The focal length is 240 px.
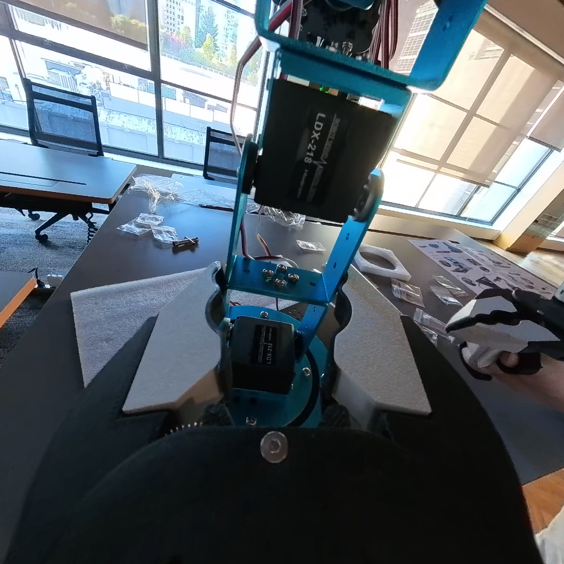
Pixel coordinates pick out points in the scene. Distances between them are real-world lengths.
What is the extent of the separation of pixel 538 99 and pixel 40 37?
21.791 feet

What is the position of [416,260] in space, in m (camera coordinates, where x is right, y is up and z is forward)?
(0.361, 0.057, 0.632)

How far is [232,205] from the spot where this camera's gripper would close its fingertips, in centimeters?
50.4

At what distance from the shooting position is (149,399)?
6.3 centimetres

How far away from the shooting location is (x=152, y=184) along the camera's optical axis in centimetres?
54.8

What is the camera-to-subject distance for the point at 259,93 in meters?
2.984

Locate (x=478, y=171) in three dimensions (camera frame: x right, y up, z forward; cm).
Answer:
(368.4, 206.9, 443.9)

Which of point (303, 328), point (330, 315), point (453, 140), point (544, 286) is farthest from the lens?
point (453, 140)

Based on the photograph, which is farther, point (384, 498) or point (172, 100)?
point (172, 100)

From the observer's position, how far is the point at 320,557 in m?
0.037

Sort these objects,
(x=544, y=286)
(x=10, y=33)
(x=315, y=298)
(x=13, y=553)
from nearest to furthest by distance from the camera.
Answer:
1. (x=13, y=553)
2. (x=315, y=298)
3. (x=544, y=286)
4. (x=10, y=33)

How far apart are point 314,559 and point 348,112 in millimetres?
104

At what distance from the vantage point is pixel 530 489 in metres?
0.239

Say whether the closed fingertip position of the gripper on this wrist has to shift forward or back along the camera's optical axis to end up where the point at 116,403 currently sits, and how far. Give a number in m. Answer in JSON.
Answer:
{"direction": "back", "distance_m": 0.090}

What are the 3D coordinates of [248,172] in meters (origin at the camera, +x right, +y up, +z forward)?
(-0.012, 0.039, 0.085)

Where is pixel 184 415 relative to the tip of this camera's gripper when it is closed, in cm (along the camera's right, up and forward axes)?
(-2.6, -5.1, -8.8)

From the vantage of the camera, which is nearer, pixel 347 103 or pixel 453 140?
pixel 347 103

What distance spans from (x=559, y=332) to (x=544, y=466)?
5.82 inches

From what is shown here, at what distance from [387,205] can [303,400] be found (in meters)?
4.926

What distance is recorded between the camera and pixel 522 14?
2.880 m

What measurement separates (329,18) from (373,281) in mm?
417

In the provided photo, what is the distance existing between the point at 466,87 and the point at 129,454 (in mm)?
5313

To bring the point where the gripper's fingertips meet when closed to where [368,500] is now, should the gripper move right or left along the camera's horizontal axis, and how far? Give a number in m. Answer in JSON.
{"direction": "right", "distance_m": 0.016}

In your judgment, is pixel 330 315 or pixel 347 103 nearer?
pixel 347 103

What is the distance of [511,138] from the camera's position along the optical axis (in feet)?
13.575

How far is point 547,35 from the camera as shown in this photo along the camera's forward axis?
308.2 centimetres

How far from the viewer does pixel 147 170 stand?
2.894m
